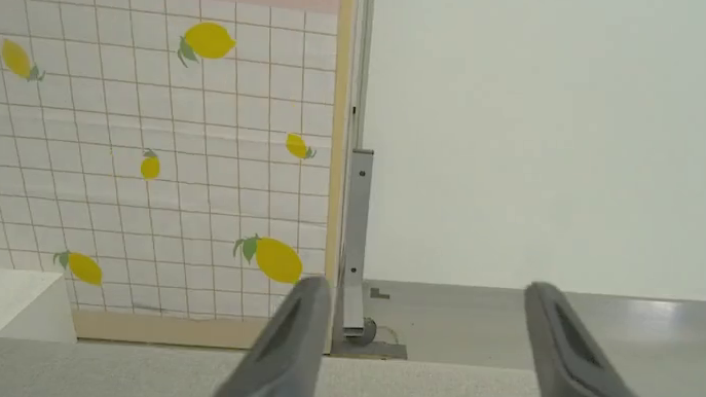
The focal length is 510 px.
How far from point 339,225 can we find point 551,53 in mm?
501

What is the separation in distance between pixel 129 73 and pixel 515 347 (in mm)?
888

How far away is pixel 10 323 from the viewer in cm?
80.2

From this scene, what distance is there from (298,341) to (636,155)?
107.4 cm

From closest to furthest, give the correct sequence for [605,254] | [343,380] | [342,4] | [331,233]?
1. [343,380]
2. [342,4]
3. [331,233]
4. [605,254]

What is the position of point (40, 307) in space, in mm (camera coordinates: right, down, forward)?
(-514, 182, 876)

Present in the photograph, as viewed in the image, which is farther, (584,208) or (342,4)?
(584,208)

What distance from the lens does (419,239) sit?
1062 mm

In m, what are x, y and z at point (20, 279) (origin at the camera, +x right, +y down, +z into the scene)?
(-0.570, 0.141, 0.917)

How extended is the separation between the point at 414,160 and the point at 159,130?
1.493 ft

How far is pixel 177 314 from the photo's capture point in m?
0.95

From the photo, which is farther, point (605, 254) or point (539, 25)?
point (605, 254)

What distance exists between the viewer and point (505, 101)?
95.8 cm

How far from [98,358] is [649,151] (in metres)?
1.01

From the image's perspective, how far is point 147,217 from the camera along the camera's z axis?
89.1 centimetres

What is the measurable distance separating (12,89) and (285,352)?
91.2 centimetres

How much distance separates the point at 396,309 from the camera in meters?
1.15

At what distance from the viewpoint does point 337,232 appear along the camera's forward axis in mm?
892

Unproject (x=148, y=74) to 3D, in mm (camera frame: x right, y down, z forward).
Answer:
(-302, -183, 812)

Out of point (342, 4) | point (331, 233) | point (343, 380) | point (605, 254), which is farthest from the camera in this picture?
point (605, 254)

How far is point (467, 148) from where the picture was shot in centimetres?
99.2

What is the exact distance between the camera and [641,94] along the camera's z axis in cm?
94.1
